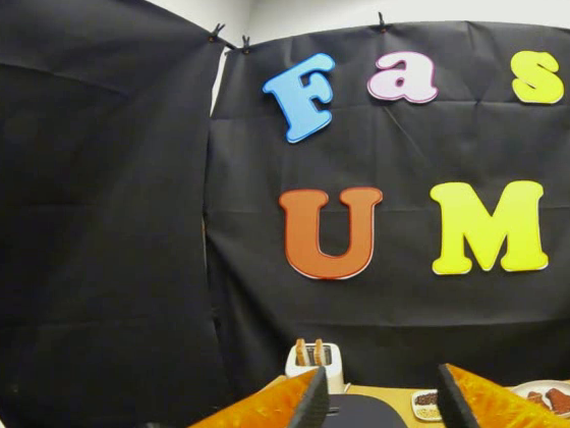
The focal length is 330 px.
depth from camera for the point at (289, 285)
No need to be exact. roughly 0.95 m
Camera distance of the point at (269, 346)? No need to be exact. roughly 0.97 m
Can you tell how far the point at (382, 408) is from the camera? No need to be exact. roughly 0.35 m
